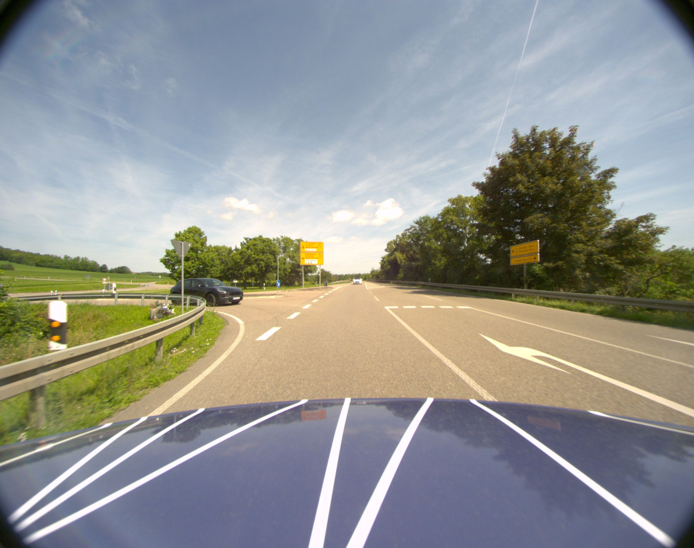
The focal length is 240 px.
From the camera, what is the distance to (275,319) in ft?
32.1

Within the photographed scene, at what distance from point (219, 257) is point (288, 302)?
53551mm

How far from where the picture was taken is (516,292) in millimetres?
14750

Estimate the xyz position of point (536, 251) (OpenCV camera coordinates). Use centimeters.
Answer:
(1117, -150, 1446)

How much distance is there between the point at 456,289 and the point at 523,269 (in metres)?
6.99

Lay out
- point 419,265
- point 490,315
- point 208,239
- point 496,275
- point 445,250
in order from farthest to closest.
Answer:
point 208,239 → point 419,265 → point 445,250 → point 496,275 → point 490,315

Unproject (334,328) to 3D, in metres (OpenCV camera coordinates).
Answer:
(-0.46, 1.65, 7.85)

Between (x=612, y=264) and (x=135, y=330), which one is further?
(x=612, y=264)

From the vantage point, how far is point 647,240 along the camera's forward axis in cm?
1394

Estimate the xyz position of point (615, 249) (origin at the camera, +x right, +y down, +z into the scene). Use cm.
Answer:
(1474, -148, 1344)

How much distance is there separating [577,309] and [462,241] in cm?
1940

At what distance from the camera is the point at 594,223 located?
50.1ft

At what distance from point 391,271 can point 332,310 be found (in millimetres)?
57178

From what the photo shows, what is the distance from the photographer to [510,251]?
59.0 feet

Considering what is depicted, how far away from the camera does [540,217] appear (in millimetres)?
14529

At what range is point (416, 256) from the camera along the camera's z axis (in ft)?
144

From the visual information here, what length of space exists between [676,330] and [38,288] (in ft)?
283

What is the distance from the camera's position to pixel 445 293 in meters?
21.3

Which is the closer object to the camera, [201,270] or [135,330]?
[135,330]

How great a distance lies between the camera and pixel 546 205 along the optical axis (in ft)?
55.8

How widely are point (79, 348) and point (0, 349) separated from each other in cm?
227

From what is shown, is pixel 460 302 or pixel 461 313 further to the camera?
pixel 460 302

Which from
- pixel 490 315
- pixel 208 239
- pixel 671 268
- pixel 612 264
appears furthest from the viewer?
pixel 208 239
